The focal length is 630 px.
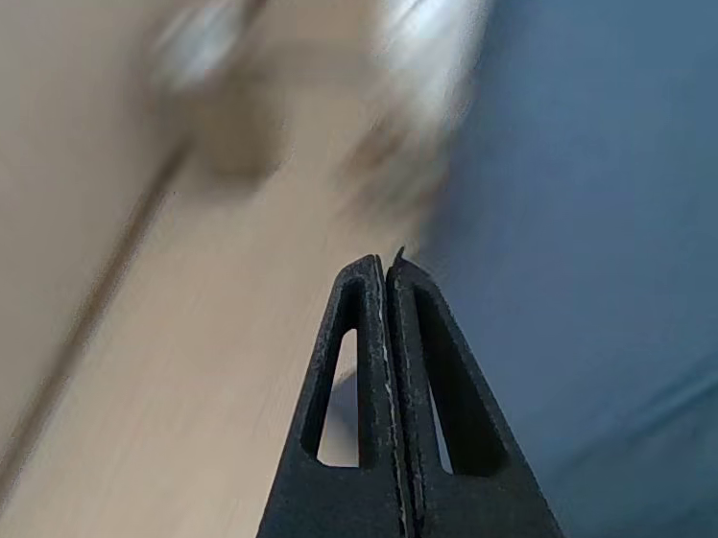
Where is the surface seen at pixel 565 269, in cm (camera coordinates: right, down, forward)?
(14.8, 0.1, 45.7)

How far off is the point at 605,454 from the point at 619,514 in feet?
0.17

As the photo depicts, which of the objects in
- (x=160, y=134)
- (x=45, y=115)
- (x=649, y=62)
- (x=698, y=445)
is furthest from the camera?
(x=160, y=134)

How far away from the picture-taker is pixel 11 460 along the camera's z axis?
1103 mm

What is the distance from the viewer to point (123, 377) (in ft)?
3.93

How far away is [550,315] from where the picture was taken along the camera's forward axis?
1.457 feet

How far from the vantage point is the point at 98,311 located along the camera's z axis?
4.114 ft

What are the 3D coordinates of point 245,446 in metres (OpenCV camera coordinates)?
(-0.205, 0.318, 1.088)

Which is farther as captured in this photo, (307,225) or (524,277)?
(307,225)

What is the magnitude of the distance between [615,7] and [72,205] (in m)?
0.92

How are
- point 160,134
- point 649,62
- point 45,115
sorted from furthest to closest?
point 160,134
point 45,115
point 649,62

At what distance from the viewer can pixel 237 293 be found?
126.7 cm

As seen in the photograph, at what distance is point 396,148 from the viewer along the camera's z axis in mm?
1413

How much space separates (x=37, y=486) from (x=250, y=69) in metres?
0.86

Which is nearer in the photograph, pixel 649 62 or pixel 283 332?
pixel 649 62

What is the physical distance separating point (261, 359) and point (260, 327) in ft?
0.23

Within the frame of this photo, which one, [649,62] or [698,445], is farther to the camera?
[649,62]

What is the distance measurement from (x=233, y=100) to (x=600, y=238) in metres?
0.83

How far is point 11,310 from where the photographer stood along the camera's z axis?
103.4 cm

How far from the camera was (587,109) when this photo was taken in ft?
1.76

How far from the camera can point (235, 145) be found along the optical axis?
1227mm

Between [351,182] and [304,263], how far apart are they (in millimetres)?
223

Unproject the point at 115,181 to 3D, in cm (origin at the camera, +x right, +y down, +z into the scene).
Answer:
(-48.1, -17.1, 120.6)
